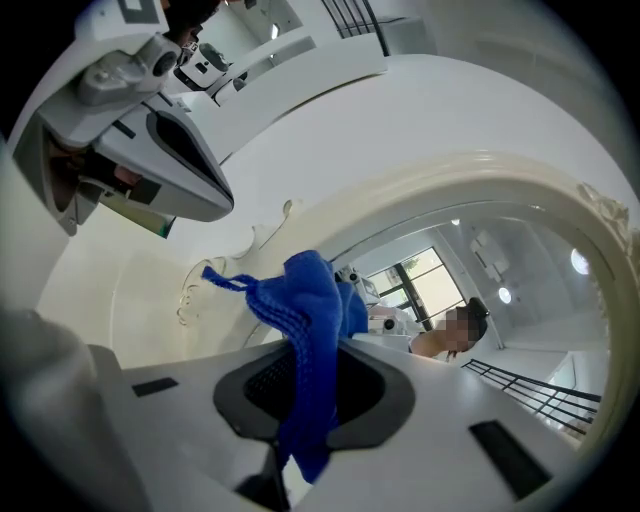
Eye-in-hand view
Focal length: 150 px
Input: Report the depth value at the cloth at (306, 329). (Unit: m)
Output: about 0.086 m
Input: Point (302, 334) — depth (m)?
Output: about 0.086 m
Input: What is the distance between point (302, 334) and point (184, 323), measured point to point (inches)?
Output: about 10.7 in
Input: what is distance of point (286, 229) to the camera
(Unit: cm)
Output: about 15.6 cm
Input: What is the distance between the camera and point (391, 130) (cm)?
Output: about 15.9 cm
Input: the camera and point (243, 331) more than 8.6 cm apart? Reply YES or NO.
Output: YES
